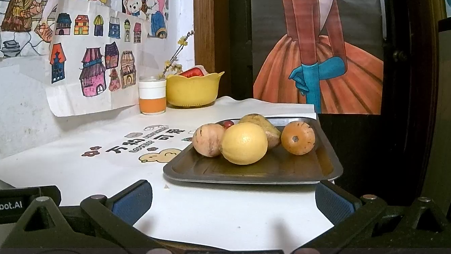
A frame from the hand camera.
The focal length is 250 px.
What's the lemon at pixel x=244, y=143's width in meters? I'd put it at 0.058 m.
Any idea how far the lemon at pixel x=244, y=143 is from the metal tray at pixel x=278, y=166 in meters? Straight line: 0.052 m.
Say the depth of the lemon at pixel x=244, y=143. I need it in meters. Close to 0.307 m.
